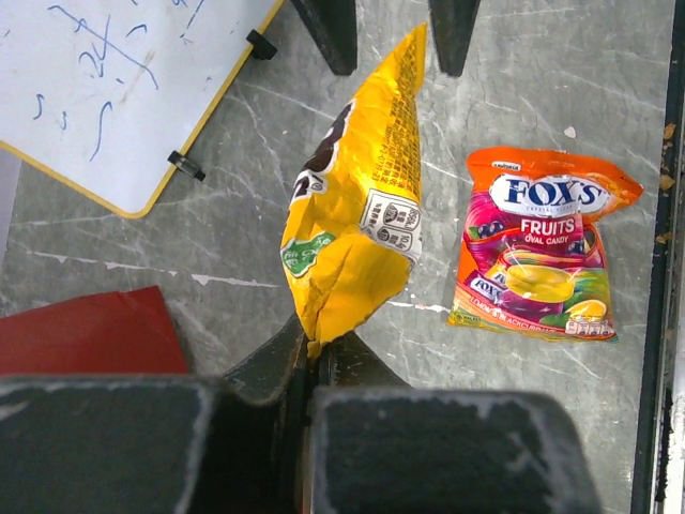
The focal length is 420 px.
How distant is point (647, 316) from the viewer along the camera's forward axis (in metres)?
0.34

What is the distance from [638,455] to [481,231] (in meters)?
0.22

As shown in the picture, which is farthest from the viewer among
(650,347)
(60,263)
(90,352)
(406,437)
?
(60,263)

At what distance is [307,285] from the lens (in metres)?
0.10

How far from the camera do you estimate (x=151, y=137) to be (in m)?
0.43

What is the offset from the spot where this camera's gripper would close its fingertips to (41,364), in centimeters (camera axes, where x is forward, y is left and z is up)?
(11.7, 19.4, -4.9)

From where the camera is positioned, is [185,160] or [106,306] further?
[185,160]

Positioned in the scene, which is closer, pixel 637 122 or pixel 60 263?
pixel 637 122

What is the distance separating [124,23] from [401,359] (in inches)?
16.45

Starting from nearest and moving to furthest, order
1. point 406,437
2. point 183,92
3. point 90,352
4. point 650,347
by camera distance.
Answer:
point 406,437 < point 90,352 < point 650,347 < point 183,92

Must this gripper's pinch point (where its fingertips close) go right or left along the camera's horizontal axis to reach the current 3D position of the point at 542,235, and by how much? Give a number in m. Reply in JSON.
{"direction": "right", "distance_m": 0.161}

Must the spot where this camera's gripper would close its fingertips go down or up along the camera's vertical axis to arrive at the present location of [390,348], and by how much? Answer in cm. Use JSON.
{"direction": "down", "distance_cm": 6.4}

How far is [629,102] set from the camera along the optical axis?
36.2cm

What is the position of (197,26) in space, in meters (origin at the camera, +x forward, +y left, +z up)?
(0.416, 0.144, 0.234)

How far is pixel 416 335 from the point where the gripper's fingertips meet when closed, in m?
0.25

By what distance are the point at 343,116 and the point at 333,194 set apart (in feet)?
0.10

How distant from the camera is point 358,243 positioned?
0.330 feet

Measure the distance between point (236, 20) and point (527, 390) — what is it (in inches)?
17.72

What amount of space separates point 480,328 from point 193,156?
35.1 centimetres

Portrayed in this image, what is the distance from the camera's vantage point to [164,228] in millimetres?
466

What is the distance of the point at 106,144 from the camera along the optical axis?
41.8 cm

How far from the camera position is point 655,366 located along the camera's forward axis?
0.34 m

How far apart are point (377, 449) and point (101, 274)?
53.1 centimetres

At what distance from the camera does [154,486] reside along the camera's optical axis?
0.03 m

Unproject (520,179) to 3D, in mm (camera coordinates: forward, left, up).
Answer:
(345, -148, 67)

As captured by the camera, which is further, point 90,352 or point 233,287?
point 233,287

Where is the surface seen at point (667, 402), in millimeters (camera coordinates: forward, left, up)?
(337, -265, -116)
